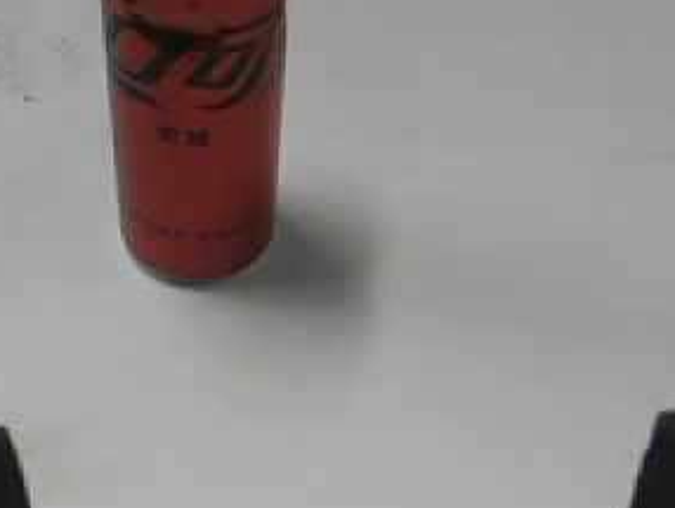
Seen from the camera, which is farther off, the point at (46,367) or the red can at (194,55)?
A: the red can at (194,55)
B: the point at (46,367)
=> B: the point at (46,367)
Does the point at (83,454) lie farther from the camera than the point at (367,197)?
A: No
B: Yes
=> A: No
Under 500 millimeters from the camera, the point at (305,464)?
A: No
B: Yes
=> B: Yes
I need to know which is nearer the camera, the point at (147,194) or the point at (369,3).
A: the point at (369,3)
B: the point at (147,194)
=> B: the point at (147,194)
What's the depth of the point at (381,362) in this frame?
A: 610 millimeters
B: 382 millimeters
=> B: 382 millimeters
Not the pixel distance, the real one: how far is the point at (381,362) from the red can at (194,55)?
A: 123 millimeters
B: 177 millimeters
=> A: 123 millimeters
